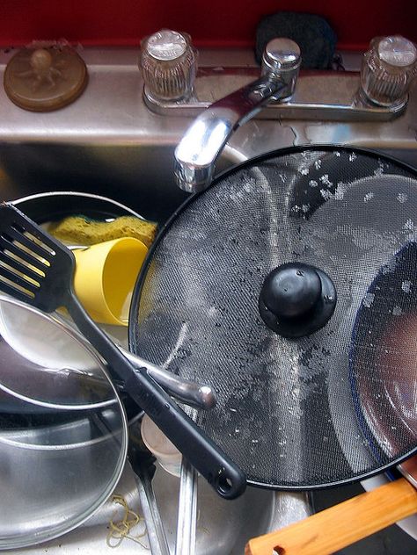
- How far do you reckon the yellow sponge at pixel <103, 229> is from the curved faucet spout at pixel <233, 116>?
- approx 7.9 inches
- How far do you reckon the spatula handle at pixel <164, 411> is from point <343, 61>?
- approx 15.8 inches
- How far do you reckon point <32, 132> is from the yellow plastic cup at pixel <108, 277>?
- approx 5.9 inches
- How far do you reckon the glass faucet knob at pixel <168, 66> is from point <210, 288>?
- approx 7.8 inches
- Is the gap between the camera and the yellow sponge smaller than 20 inches? True or false?
- false
- Depth of the yellow plastic cup from the viewer?
- It's roughly 34.5 inches from the lens.
- how far away is the curved faucet spout from the camera in this shot
- I'd say 30.4 inches.
